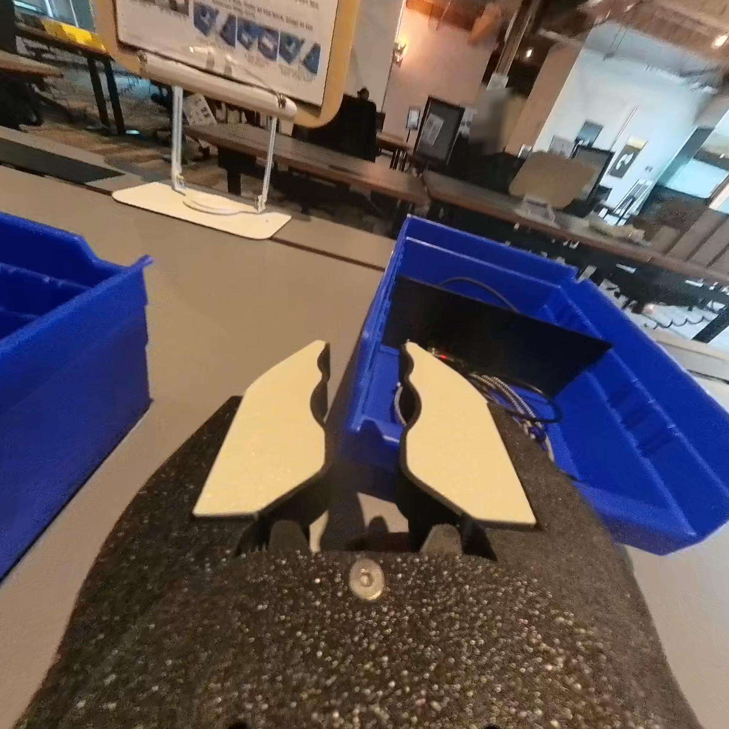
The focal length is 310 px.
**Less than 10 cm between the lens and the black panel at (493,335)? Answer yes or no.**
No.

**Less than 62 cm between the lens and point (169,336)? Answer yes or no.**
Yes.

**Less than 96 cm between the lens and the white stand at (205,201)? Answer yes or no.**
Yes.

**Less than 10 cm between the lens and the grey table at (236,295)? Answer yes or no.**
No.

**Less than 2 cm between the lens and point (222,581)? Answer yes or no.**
No.

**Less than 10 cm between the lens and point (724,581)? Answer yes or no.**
No.

